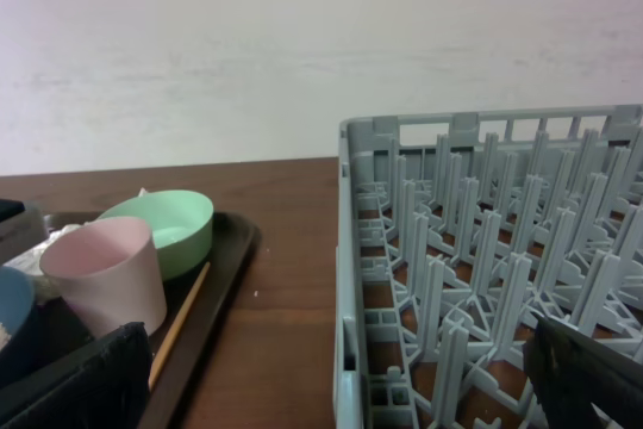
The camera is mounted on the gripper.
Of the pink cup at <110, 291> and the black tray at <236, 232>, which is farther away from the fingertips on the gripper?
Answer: The black tray.
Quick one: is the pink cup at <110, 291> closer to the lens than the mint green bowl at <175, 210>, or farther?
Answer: Closer.
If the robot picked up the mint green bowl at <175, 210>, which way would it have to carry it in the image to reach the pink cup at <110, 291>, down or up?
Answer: Down.
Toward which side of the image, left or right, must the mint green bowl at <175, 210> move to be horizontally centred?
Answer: Right.
